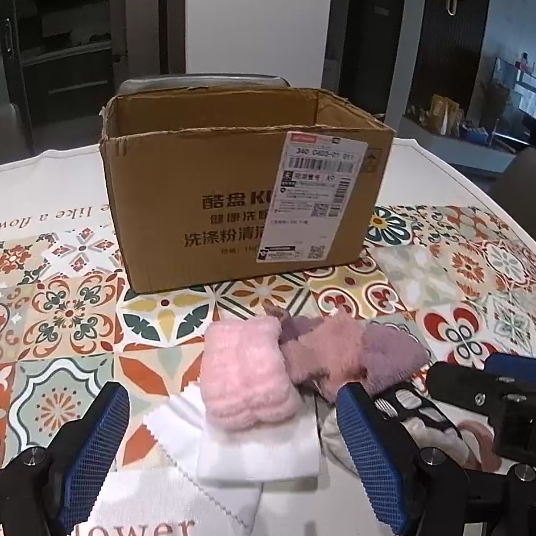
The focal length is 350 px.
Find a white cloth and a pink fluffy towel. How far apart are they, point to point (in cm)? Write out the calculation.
White cloth: at (275, 452), depth ~ 20.3 cm
Pink fluffy towel: at (244, 382), depth ~ 19.0 cm
Offset in the image plane ~ 5.4 cm
Depth offset = 20.3 - 19.0 = 1.3 cm
Distance = sqrt(offset in the image plane**2 + depth offset**2) = sqrt(5.4**2 + 1.3**2) = 5.6 cm
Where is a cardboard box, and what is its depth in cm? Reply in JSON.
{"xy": [190, 160], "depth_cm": 22.8}
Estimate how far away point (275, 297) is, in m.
0.318
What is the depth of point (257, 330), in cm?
21.2
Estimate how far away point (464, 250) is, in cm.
39.0
